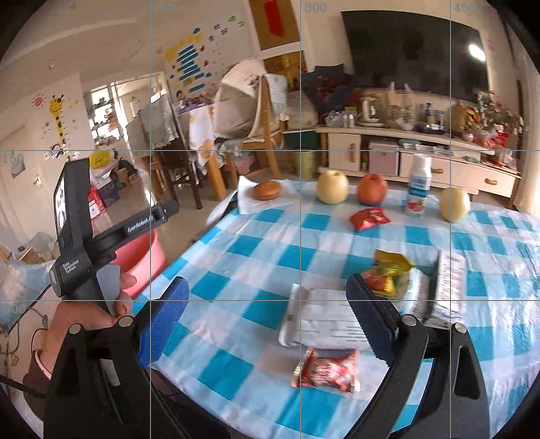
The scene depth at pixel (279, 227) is 43.3 cm.
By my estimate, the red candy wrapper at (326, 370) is 16.1 cm from the camera.
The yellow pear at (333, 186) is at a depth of 44.0 cm.
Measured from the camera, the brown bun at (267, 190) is 53.2 cm away.
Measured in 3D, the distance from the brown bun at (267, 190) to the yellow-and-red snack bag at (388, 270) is 36.6 cm.
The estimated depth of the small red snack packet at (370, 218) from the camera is 36.7 cm.
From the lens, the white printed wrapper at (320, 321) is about 21.8 cm away.
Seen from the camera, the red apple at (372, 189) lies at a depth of 41.3 cm.
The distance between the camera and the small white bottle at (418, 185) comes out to 33.3 cm.
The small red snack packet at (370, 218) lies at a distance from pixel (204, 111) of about 134.3 cm.
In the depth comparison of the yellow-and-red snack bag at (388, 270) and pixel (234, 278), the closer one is the yellow-and-red snack bag at (388, 270).
